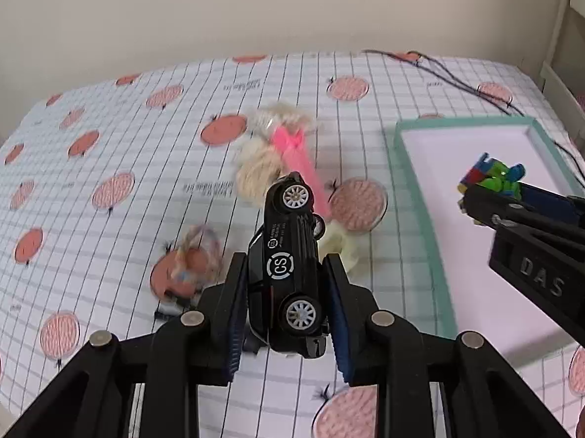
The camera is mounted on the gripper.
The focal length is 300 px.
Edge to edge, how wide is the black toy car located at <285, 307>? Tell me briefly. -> It measures about 2.7 cm.
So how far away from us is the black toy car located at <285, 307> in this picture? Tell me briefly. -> About 9.5 cm from the camera.
